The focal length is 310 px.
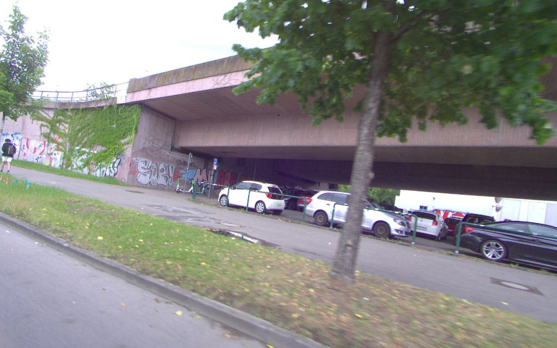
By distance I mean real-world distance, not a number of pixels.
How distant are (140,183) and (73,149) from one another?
890 cm

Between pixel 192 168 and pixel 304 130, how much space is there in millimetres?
11744

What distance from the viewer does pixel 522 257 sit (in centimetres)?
938

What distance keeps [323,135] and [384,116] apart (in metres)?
11.7

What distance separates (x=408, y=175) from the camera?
25336 mm

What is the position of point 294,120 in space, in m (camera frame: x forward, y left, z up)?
(18.58, -0.90, 3.01)

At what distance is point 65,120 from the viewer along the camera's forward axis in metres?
27.2

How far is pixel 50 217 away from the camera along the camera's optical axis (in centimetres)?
635

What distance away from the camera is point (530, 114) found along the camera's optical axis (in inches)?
138

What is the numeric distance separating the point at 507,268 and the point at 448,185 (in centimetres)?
2053

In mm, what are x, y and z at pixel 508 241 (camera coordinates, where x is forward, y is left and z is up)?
(9529, -6919, -1956)

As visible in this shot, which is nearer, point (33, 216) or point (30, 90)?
point (33, 216)

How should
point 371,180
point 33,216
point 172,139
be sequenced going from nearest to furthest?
point 371,180 < point 33,216 < point 172,139

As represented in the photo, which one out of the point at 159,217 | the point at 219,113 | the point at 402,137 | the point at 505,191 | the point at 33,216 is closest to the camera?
the point at 402,137

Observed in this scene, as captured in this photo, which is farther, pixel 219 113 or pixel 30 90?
pixel 219 113

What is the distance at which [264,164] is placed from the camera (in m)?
33.4

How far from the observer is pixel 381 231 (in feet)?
38.2

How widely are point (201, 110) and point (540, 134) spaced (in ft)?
63.5

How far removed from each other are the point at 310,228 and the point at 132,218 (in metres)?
6.22

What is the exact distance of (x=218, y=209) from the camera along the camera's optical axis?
14197mm

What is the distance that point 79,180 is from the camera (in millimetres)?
19533

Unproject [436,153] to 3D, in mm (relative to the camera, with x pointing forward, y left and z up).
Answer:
(15477, -7681, 948)

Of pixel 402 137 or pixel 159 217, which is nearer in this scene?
pixel 402 137
